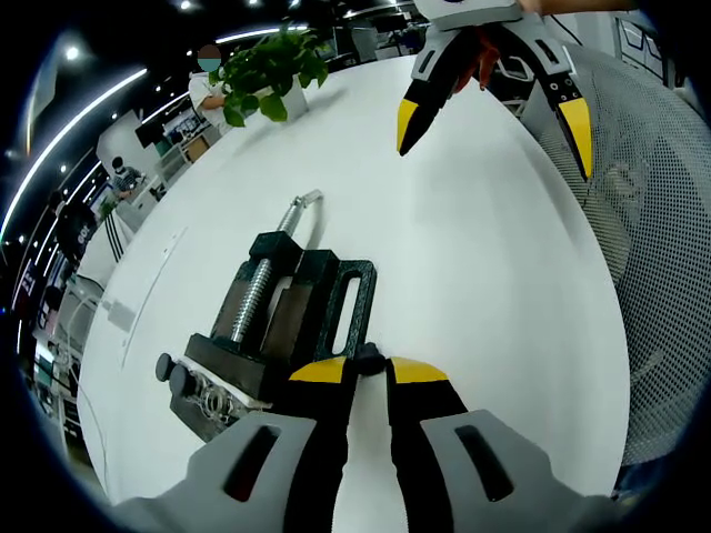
When you look at this photo, can you tell me which of the two, the surface at (188, 134) or the vise near (284, 321), is positioned farther away from the camera that took it?
(A) the surface at (188, 134)
(B) the vise near (284, 321)
(A)
Give me the range from the camera to the rubber stopper near (367, 356).
(A) 0.263 metres
(B) 0.123 metres
(B)
What is the distance between the camera and the surface at (384, 177)?
(A) 0.237 metres
(B) 0.333 metres
(C) 0.652 metres
(D) 0.466 metres
(A)
How long would a straight line from the vise near (284, 321) to the rubber stopper near (367, 356) be?
(A) 0.053 metres
(B) 0.197 metres
(C) 0.127 metres
(D) 0.082 metres
(A)
Which is the more faraway one, the surface at (296, 80) or the surface at (440, 376)?
(A) the surface at (296, 80)
(B) the surface at (440, 376)
(A)
